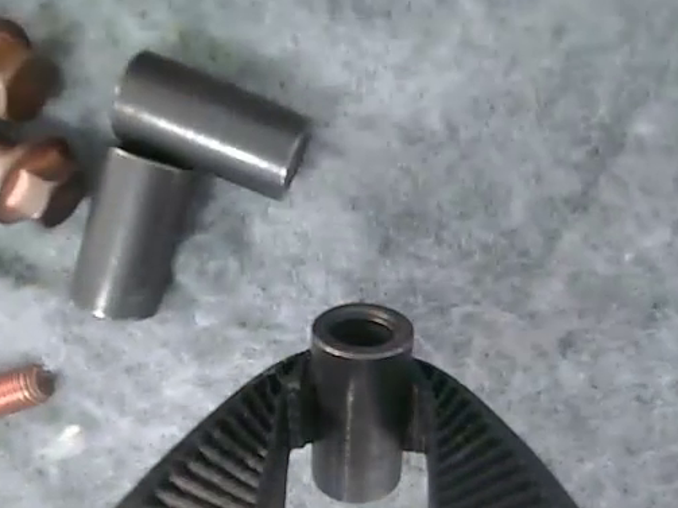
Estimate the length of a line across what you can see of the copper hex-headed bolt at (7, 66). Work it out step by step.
Actual span ≈ 1.9 cm
Edges: (7, 20), (7, 119)
Span in the image = 119 - 20 = 99 px
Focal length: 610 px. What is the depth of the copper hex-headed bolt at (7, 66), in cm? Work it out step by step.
Distance = focal length × actual span / span in the image = 610 × 1.9 / 99 = 11.7 cm
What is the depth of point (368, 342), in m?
0.120
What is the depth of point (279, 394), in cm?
11.4
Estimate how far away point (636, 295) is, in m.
0.139
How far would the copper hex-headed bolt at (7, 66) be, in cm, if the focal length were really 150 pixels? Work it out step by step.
Distance = focal length × actual span / span in the image = 150 × 1.9 / 99 = 2.9 cm
